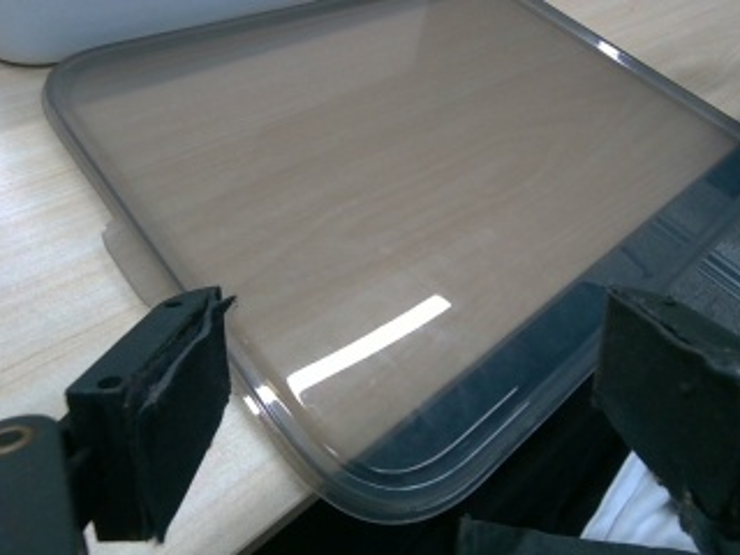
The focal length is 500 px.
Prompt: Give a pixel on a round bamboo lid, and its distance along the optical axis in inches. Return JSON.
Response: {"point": null, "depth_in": null}

Prompt: From the camera's point of view, is the point at (105, 348) or the point at (317, 98) farther away? Return JSON.
Response: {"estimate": "point at (317, 98)"}

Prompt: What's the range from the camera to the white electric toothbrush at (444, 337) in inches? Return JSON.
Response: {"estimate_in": null}

Prompt: Work out how much farther the lid at (391, 218) lies from the camera than the point at (519, 405) does. Give it in inches. Return JSON.
Response: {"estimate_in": 1.6}

Prompt: I want to know how far the point at (33, 153) is from the camera. Give it in inches. Return JSON.
Response: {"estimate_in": 7.6}

